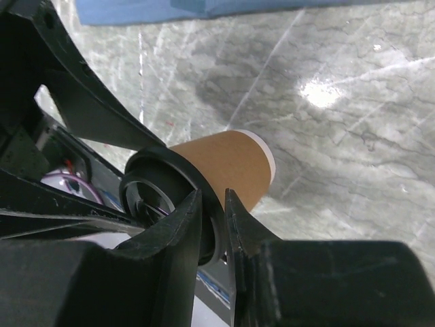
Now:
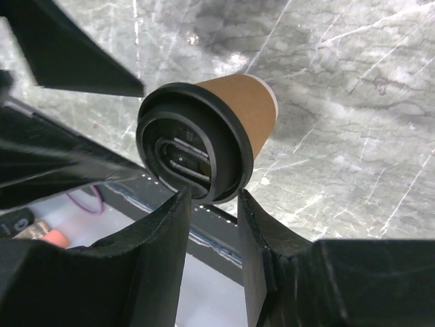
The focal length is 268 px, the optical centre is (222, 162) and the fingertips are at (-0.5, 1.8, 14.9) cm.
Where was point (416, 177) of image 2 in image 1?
[411, 245]
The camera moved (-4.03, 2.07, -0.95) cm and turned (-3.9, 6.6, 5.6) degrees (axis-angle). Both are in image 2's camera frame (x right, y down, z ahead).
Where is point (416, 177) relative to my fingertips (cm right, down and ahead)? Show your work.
Match in image 1: (411, 245)
Lens distortion: small
Without the rotation = (411, 245) rotated by (3.9, -6.6, -5.6) degrees = (371, 205)
Parallax in x = 371 - 416 = -45 px
Pixels from centre = 371 - 222 = 149 px
Depth = (focal length * move right - pixels from centre * move ahead) / parallax = (268 * (-4.03) - 149 * (-0.95)) / (-45) = (-1080.04 - (-141.55)) / (-45) = -938.49 / (-45) = 20.9 cm
Right of the camera: about 15.4 cm
Down from the camera: about 1.2 cm
Offset = (right, down, depth) - fingertips = (15.4, 1.2, 20.9) - (-0.5, 1.8, 14.9) = (15.9, -0.6, 6.0) cm
Between the fingers? no
